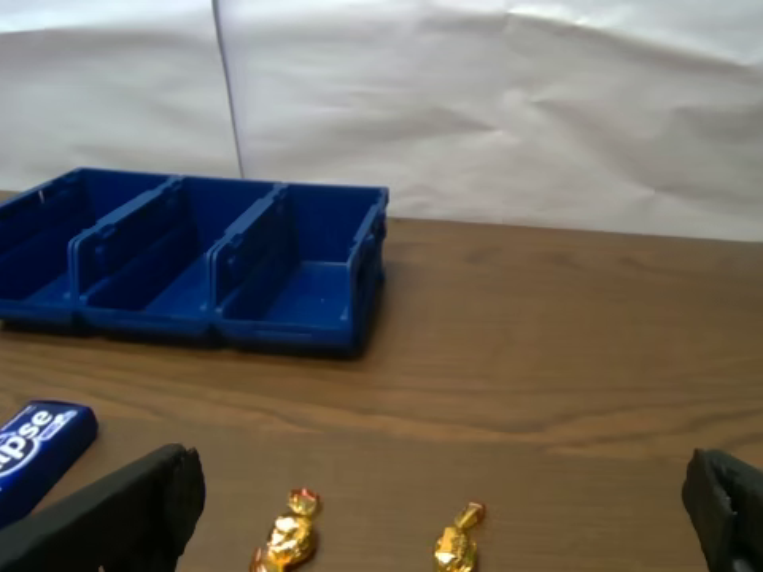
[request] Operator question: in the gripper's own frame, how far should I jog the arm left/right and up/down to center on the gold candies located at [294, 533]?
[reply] Move 3.1 in left and 6.1 in down.
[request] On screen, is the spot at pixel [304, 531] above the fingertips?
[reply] No.
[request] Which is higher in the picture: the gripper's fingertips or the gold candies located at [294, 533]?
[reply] In the picture, the gripper's fingertips appear higher than the gold candies located at [294, 533].
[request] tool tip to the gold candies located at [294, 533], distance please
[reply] That's about 7.8 in.
